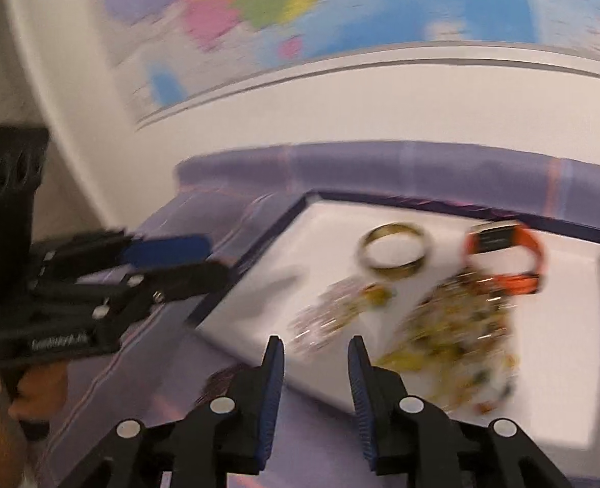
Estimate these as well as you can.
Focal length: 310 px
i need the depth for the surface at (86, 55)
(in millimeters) about 602 millimeters
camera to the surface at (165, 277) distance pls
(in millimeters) about 141 millimeters
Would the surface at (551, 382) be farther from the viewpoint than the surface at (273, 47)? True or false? false
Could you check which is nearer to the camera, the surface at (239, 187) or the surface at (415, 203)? the surface at (415, 203)
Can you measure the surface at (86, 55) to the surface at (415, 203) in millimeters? about 919 millimeters
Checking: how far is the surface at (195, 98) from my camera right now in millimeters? about 492 millimeters
